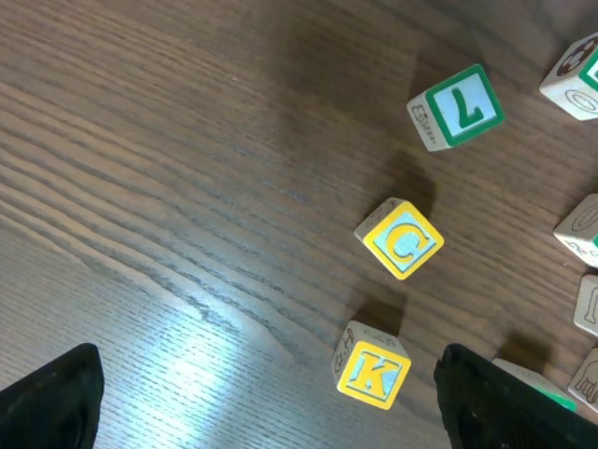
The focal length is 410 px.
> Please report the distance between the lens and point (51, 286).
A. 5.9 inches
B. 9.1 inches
B
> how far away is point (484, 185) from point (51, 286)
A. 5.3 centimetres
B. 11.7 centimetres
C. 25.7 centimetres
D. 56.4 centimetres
C
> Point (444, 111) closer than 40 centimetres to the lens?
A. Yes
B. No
A
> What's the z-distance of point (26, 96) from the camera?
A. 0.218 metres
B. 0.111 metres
A
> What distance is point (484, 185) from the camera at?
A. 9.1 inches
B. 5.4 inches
A
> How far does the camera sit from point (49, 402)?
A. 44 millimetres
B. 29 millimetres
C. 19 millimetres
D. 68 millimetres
D
